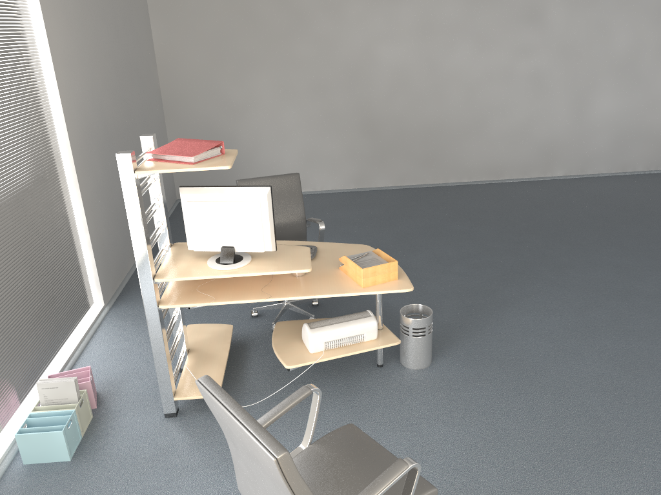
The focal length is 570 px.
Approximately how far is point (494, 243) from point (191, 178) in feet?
13.1

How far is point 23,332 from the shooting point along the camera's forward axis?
3478 millimetres

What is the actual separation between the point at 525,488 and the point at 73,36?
4341mm

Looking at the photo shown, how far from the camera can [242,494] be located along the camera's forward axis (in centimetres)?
209

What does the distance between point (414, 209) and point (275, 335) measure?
3.59 meters

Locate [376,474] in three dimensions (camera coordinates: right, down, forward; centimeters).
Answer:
(17, 84, 211)

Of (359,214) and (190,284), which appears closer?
(190,284)

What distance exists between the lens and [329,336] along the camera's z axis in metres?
3.37

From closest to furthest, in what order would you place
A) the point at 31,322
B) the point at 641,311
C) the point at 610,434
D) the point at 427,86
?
the point at 610,434, the point at 31,322, the point at 641,311, the point at 427,86

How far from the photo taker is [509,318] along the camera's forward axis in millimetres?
4253

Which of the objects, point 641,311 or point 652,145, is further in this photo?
point 652,145

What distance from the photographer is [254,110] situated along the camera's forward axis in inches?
284

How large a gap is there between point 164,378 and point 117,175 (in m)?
2.60

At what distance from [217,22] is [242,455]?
603 cm

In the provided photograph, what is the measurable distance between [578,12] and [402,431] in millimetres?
6088

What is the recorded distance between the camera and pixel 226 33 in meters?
6.86

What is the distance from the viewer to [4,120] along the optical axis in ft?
11.2

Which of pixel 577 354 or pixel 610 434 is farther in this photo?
pixel 577 354

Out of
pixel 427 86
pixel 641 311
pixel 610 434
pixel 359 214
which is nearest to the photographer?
pixel 610 434

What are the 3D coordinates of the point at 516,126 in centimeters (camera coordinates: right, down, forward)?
(242, -159, 747)

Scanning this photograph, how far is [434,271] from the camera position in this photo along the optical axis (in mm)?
5115

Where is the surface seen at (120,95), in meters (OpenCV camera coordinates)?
(-2.00, -1.45, 5.45)

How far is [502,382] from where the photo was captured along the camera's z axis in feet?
11.6
